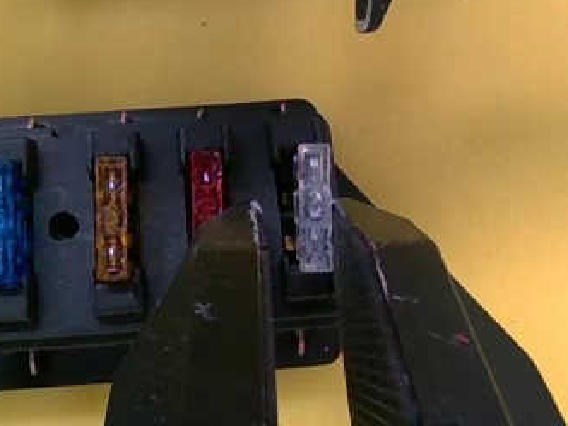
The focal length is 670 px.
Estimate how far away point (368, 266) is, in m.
0.075
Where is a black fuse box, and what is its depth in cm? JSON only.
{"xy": [59, 329], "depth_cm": 10.9}
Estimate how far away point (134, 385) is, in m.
0.063
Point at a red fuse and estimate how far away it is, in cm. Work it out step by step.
Position in the image: (112, 170)
Endpoints: (110, 156), (115, 280)
Size in the image = sqrt((115 - 110)**2 + (280 - 156)**2) = 124 px
Actual size ~ 2.1 cm
Distance from the camera = focal length * actual size / size in the image = 670 * 2.1 / 124 = 11.3 cm
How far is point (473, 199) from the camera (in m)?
0.142
